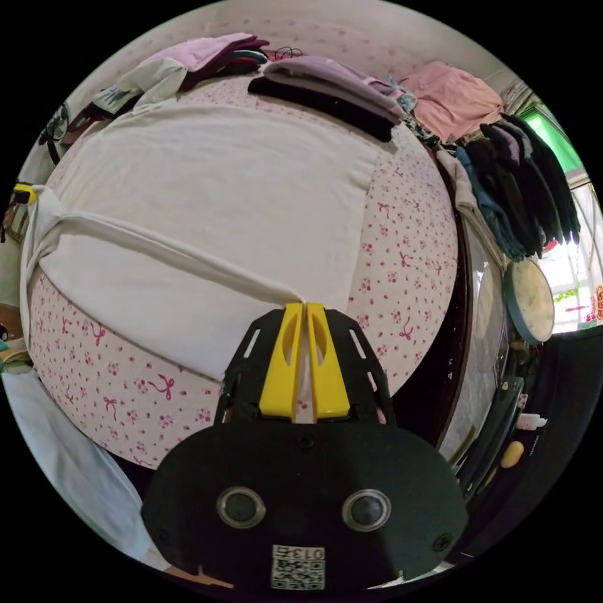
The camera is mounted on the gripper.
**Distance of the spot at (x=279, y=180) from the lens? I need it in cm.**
About 20.7 cm

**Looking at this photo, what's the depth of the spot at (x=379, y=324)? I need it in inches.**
About 8.6 in

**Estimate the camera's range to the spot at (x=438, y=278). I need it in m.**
About 0.269 m

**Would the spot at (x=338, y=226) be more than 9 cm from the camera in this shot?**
Yep

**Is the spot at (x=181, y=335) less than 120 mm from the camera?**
Nope

